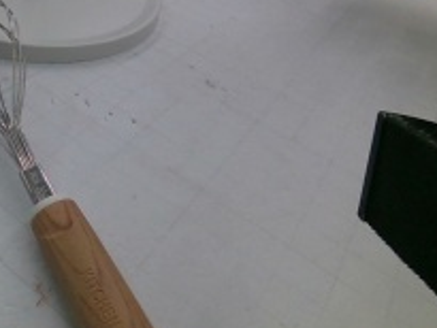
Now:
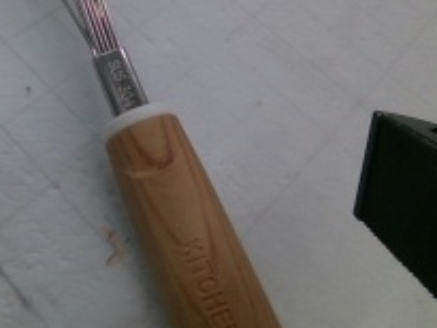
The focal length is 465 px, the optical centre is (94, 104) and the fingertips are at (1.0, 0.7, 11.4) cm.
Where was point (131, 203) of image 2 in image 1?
[48, 256]
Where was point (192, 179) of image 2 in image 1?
[84, 233]
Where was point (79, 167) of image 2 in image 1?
[15, 246]
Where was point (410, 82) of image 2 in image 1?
[234, 174]
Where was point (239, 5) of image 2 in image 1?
[119, 136]
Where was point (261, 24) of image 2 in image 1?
[133, 147]
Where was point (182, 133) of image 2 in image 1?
[77, 209]
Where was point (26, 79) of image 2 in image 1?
out of view
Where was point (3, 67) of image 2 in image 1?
out of view
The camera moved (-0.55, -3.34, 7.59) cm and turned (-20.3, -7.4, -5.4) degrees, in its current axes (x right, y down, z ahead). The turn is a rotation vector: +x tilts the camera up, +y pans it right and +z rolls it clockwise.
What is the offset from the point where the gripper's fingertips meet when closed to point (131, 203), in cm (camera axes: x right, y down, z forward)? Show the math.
Match in image 1: (48, 256)
Lens distortion: small
Corrected for the turn = (48, 256) rotated by (20.3, 7.4, 5.4) degrees = (104, 84)
Disparity in y = 84 - 203 = -119 px
Pixels from centre = 84 - 104 = -20 px
Depth = (focal length * move down - pixels from centre * move ahead) / disparity = (465 * (-3.34) - (-20) * 7.59) / (-119) = (-1553.1 - (-151.8)) / (-119) = -1401.3 / (-119) = 11.8 cm
Right of the camera = (x - centre x) * depth / focal length = (131 - 94) * 11.8 / 465 = 0.9 cm
Down from the camera = (y - centre y) * depth / focal length = (203 - 104) * 11.8 / 465 = 2.5 cm
From the fingertips = (right, down, depth) - fingertips = (0.9, 2.5, 11.8) - (1.0, 0.7, 11.4) = (-0.1, 1.8, 0.4) cm
Would closing now pinch that exact spot? no
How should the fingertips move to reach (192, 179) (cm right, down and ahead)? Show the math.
Match in image 1: (84, 233)
Lens distortion: small
Corrected for the turn = (84, 233) rotated by (20.3, 7.4, 5.4) degrees = (140, 67)
Disparity in y = 67 - 179 = -112 px
Pixels from centre = 67 - 104 = -37 px
Depth = (focal length * move down - pixels from centre * move ahead) / disparity = (465 * (-3.34) - (-37) * 7.59) / (-112) = (-1553.1 - (-280.83)) / (-112) = -1272.27 / (-112) = 11.4 cm
Right of the camera = (x - centre x) * depth / focal length = (192 - 94) * 11.4 / 465 = 2.4 cm
Down from the camera = (y - centre y) * depth / focal length = (179 - 104) * 11.4 / 465 = 1.8 cm
From the fingertips = (right, down, depth) - fingertips = (2.4, 1.8, 11.4) - (1.0, 0.7, 11.4) = (1.4, 1.1, 0.0) cm
Would closing now pinch that exact spot? maybe
